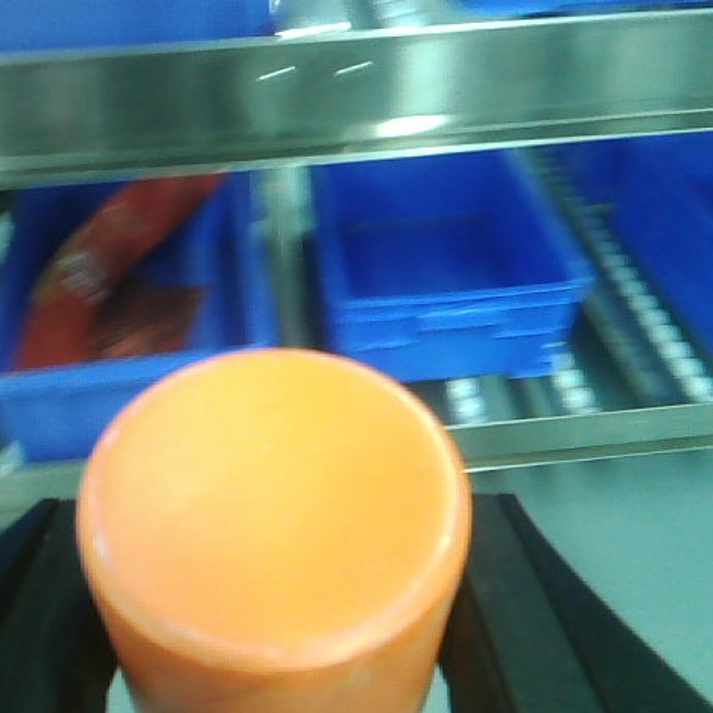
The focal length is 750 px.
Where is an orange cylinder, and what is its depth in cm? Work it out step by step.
Location: (275, 502)
Endpoints: (78, 538), (470, 538)
Size in pixels = 470 − 78 = 392 px
Real size ≈ 4.8 cm
Distance from the camera = focal length × real size ÷ size in pixels = 750 × 4.8 ÷ 392 = 9.2 cm
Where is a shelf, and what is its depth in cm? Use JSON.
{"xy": [251, 91], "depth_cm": 57.8}
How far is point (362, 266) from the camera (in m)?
1.289
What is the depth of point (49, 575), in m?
0.097
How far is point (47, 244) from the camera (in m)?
1.236
